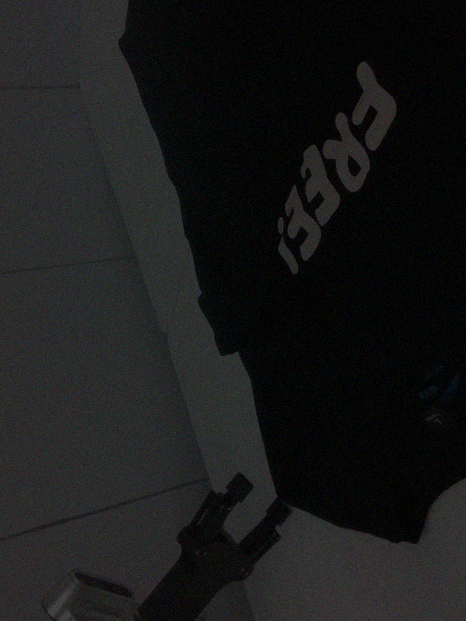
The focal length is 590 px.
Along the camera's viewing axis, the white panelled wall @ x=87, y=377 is 883 mm out.
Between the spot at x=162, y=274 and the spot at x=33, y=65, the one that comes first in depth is the spot at x=162, y=274.
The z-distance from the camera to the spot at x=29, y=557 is 750 mm.
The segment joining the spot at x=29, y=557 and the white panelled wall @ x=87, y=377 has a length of 251 mm.
